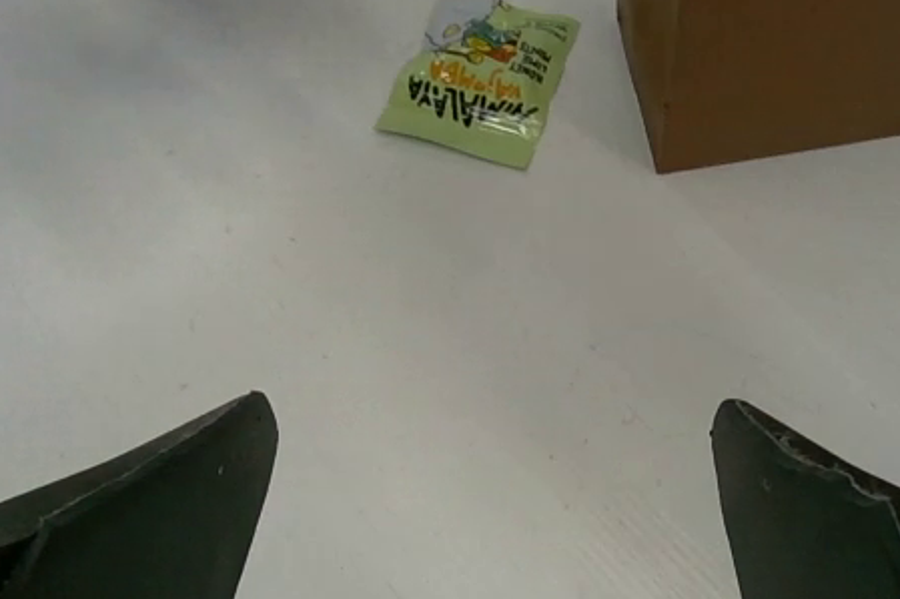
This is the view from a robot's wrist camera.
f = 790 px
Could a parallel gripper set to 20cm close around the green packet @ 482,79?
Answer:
yes
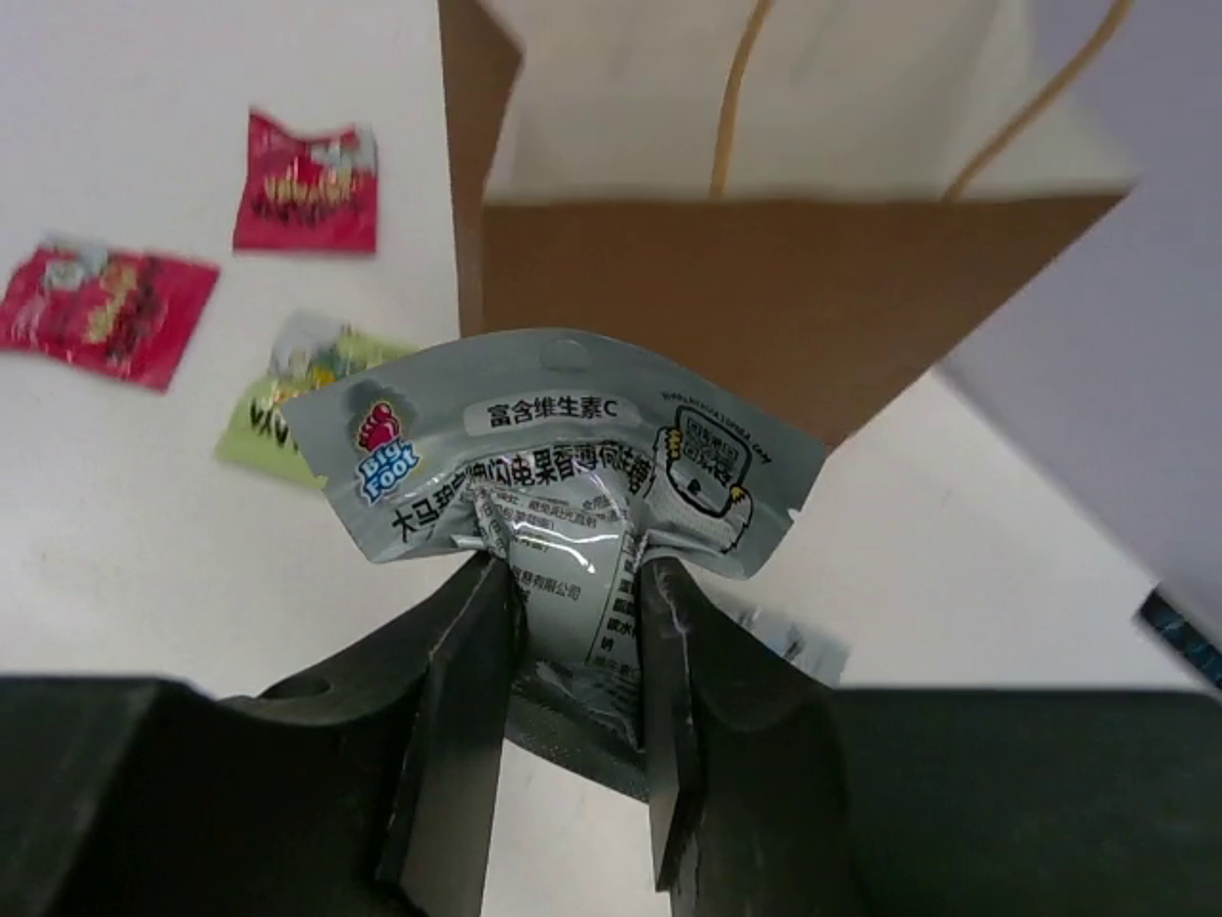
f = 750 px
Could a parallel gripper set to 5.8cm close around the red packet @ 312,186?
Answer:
no
